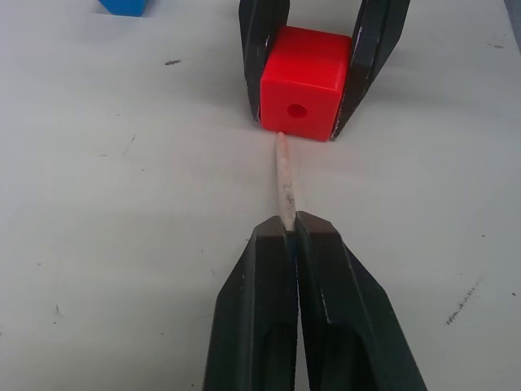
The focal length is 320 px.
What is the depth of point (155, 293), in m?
0.10
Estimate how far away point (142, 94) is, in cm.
14.4
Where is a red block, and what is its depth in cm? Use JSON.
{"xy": [304, 73], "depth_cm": 11.0}
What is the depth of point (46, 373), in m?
0.09
